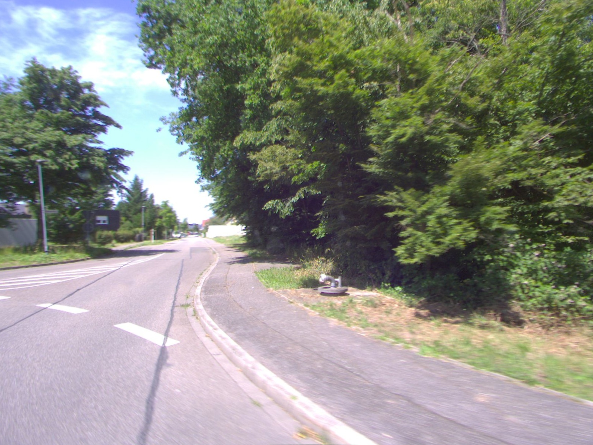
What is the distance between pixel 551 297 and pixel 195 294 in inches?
277

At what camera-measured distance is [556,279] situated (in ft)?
21.3

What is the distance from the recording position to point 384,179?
22.1 feet

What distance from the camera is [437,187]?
5822 mm

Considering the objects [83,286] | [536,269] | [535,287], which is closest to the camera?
[535,287]

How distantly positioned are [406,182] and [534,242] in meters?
3.05

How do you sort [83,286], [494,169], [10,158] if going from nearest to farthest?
1. [494,169]
2. [83,286]
3. [10,158]

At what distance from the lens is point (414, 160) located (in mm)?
7228

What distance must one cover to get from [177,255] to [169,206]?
42.0 metres

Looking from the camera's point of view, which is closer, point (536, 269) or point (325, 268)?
point (536, 269)

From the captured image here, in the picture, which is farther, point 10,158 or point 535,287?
point 10,158

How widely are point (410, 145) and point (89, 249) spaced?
76.0 feet

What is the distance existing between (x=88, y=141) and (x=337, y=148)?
21.9 meters

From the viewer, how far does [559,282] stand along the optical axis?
21.1 feet

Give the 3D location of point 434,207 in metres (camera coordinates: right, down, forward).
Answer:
(2.27, -0.24, 5.86)

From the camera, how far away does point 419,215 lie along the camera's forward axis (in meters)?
5.81

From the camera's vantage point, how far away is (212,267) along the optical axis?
15161 millimetres

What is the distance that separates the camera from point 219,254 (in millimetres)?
21982

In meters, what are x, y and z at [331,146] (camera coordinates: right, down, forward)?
(0.79, -1.64, 8.16)

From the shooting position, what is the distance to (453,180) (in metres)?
6.07

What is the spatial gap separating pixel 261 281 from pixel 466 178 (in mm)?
5990

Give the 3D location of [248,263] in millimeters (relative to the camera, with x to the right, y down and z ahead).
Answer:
(-2122, 1744, 16211)

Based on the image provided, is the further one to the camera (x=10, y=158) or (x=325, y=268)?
(x=10, y=158)
